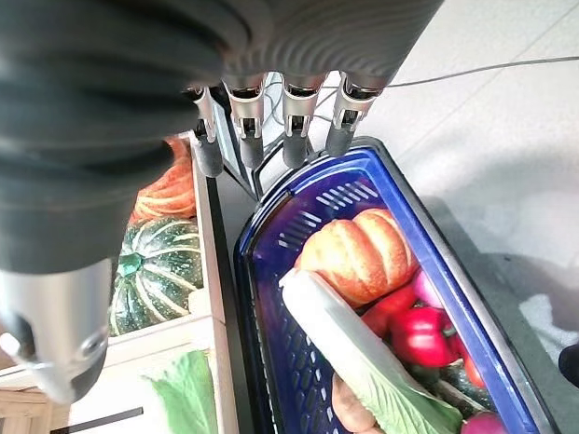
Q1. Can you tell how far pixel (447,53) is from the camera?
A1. 75.6 centimeters

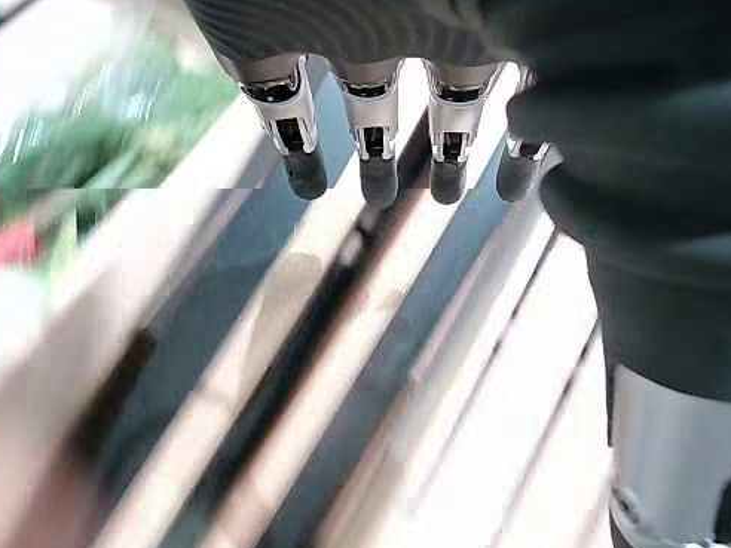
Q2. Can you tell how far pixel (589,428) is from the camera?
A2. 38.4 centimeters

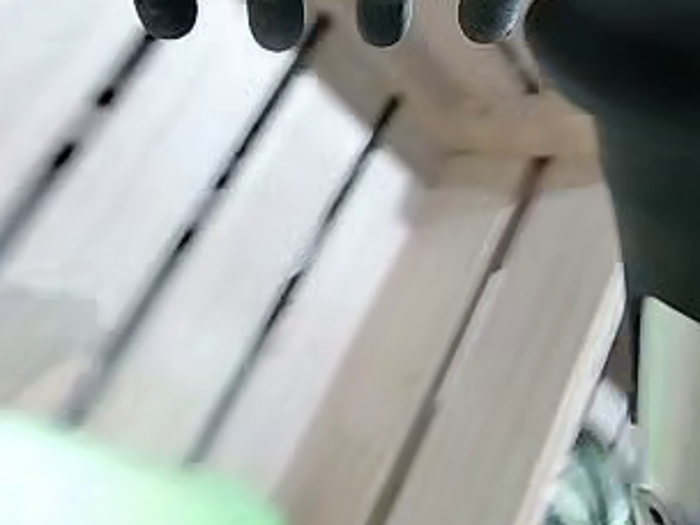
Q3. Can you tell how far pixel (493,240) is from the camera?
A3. 44.4 centimeters

